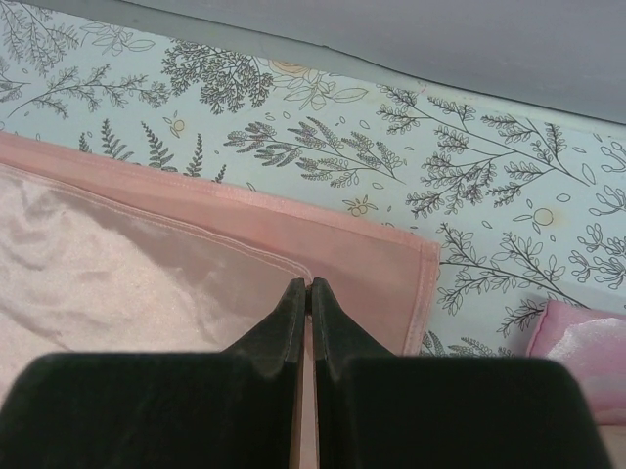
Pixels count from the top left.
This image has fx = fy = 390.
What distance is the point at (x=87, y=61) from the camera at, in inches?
10.6 in.

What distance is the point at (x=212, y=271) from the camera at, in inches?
8.9 in.

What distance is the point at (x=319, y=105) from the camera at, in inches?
9.0 in.

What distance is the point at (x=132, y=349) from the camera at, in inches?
9.1 in.

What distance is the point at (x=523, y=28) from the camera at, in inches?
6.6 in.

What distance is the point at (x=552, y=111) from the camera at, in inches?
8.0 in.

